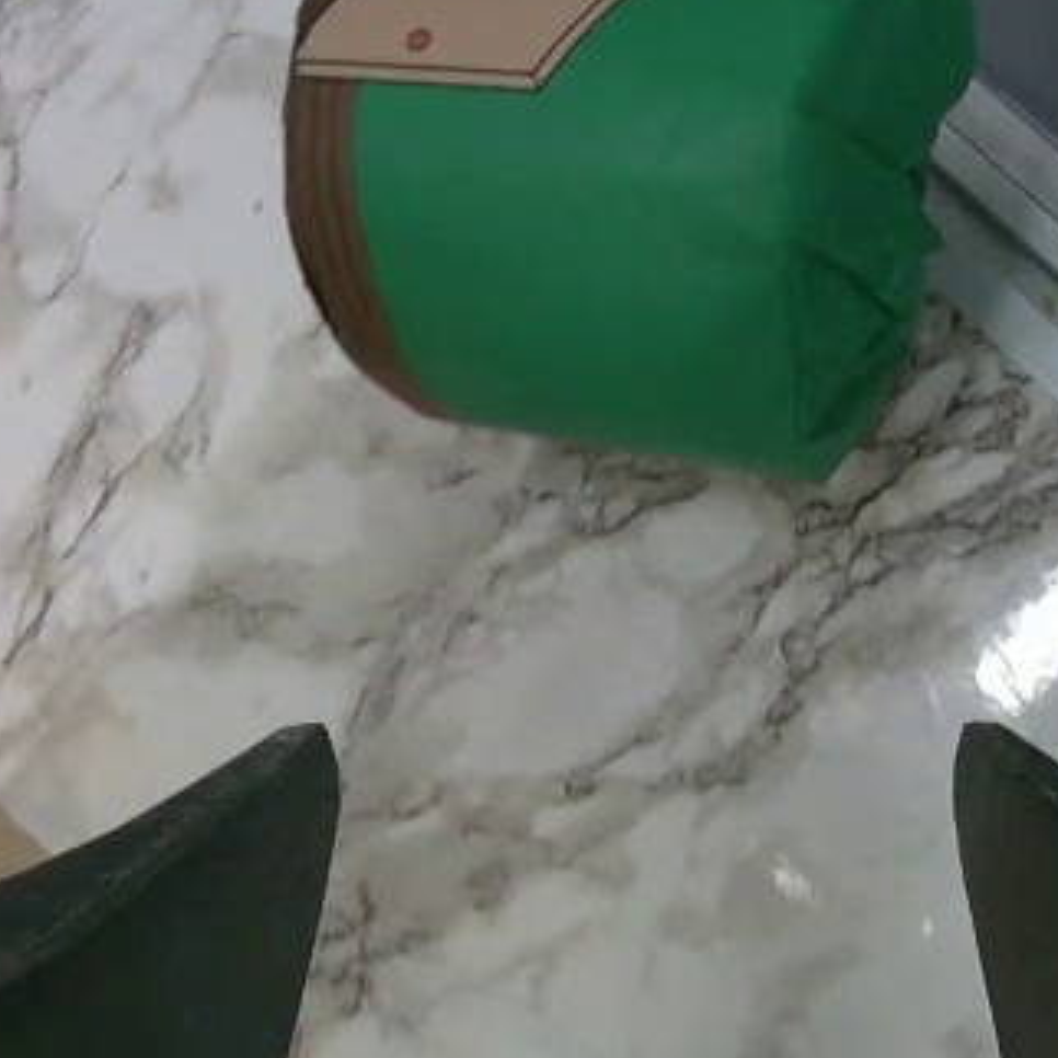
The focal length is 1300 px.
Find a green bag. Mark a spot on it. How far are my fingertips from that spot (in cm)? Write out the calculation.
Where the fingertips would meet: at (639, 762), depth ≈ 14.9 cm
Green bag: at (606, 139), depth ≈ 23.1 cm
Ahead = object depth − fingertip depth = 23.1 − 14.9 = 8.2 cm
Right of the fingertips ≈ -0.9 cm
Down from the fingertips ≈ -10.1 cm
Distance = √(ahead² + right² + down²) = √(8.2² + (-0.9)² + (-10.1)²) = 13.0 cm
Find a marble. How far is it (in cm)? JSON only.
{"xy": [31, 504], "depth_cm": 41.8}
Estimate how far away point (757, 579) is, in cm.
33.3
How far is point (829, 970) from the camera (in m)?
0.318
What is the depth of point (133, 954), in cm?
9.7
